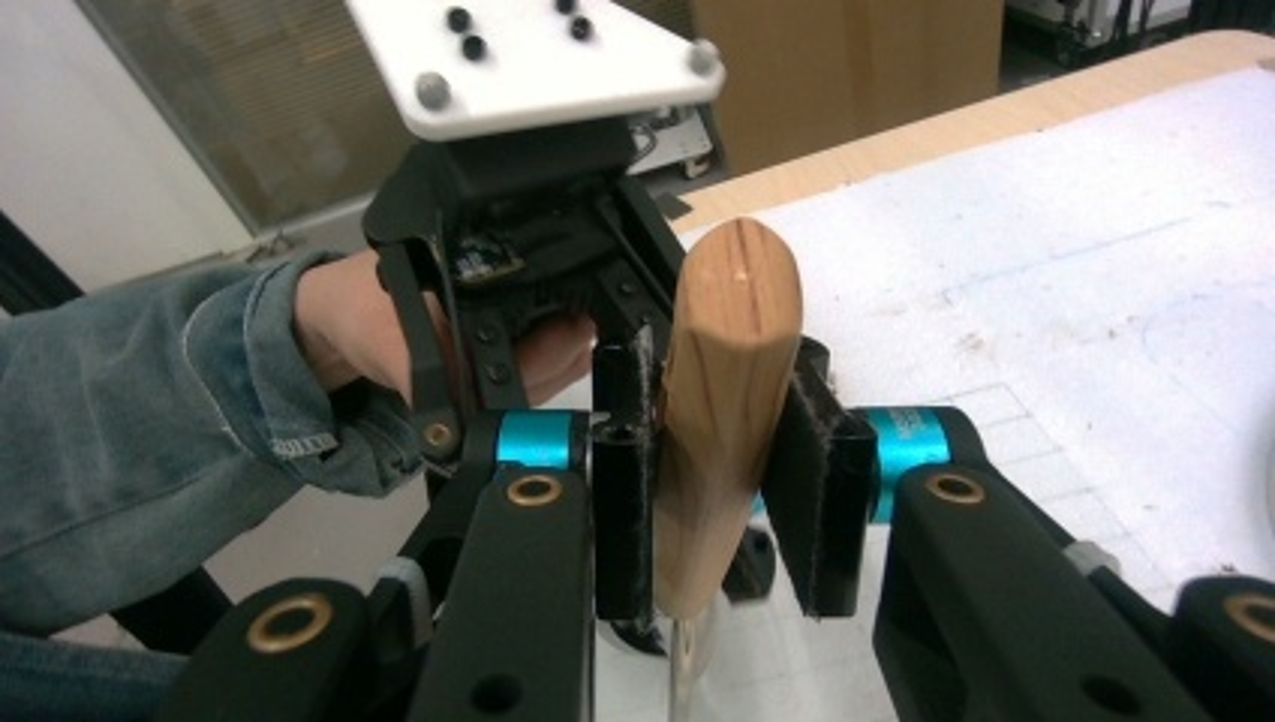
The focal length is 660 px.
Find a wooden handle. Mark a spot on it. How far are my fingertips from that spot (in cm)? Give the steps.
Where the fingertips would meet: at (689, 397), depth ~ 11.2 cm
Wooden handle: at (738, 314), depth ~ 7.8 cm
Forward = object depth - fingertip depth = 7.8 - 11.2 = -3.4 cm
Right of the fingertips ~ 0.3 cm
Down from the fingertips ~ -1.2 cm
Distance = sqrt(forward**2 + right**2 + down**2) = sqrt((-3.4)**2 + 0.3**2 + (-1.2)**2) = 3.6 cm
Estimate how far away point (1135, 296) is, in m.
0.295
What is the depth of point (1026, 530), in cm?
6.2
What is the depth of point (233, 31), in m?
2.241
